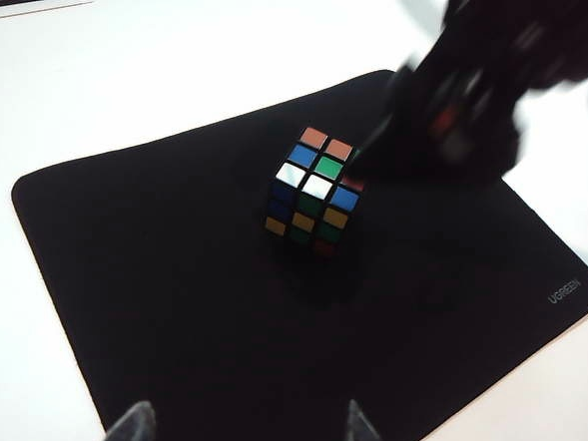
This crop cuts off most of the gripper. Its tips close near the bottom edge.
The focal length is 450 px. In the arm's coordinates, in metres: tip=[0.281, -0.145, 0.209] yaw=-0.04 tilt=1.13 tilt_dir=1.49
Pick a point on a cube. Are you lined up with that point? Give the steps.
Cube: at (313, 195)
Spot straight below the gripper: below the image
Gap right in the image ≈ 0.033 m
Gap up in the image ≈ 0.166 m
Image right, in the arm's axes = (cos(yaw), sin(yaw)) = (cos(-0.04), sin(-0.04)) = (0.999, -0.040)
Image up, in the arm's axes = (-sin(yaw), cos(yaw)) = (0.040, 0.999)
Move = gap right * image right + gap up * image up = 0.033 * (0.999, -0.040) + 0.166 * (0.040, 0.999) = (0.040, 0.165) m
Goal = tip + move = (0.281, -0.145) + (0.040, 0.165) = (0.321, 0.020) m
Distance to move = sqrt(0.040^2 + 0.165^2) = 0.170 m
Lined up (within 0.02 m)? 0.170 >= 0.02, so no
